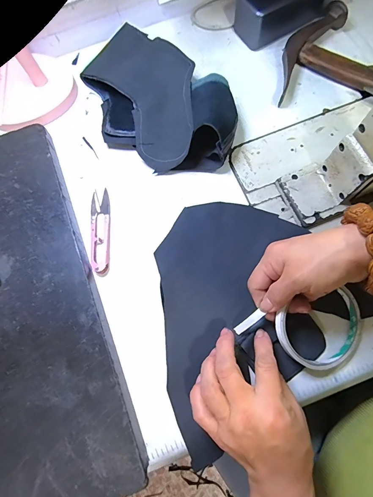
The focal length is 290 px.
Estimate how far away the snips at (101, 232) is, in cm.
33.4
